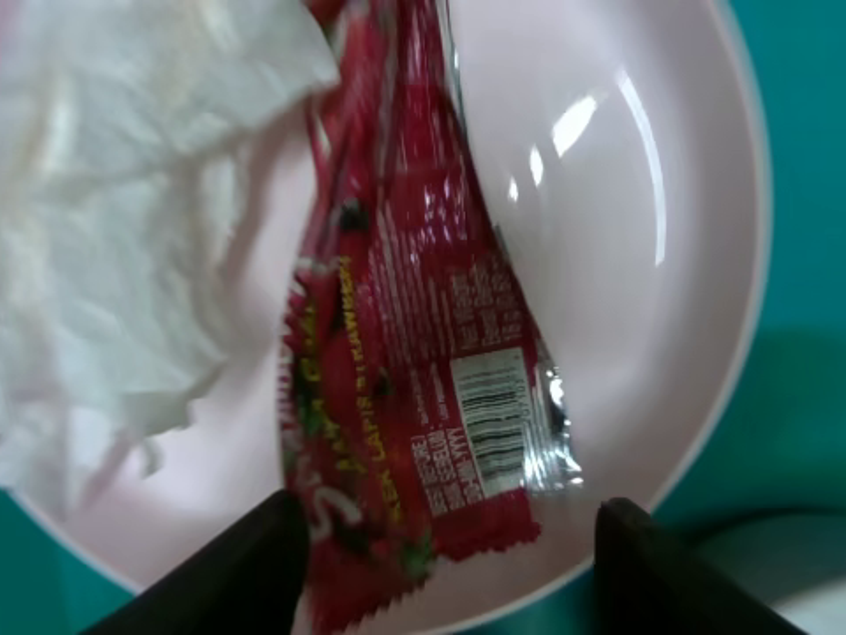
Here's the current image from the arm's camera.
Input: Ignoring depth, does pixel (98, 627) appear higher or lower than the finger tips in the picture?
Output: Lower.
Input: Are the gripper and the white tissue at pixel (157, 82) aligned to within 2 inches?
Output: No.
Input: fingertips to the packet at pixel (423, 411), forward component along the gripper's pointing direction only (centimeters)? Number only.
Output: 3.7
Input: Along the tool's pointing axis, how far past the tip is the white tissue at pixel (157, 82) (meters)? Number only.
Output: 0.050
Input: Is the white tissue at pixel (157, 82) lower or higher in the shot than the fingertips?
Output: Higher.
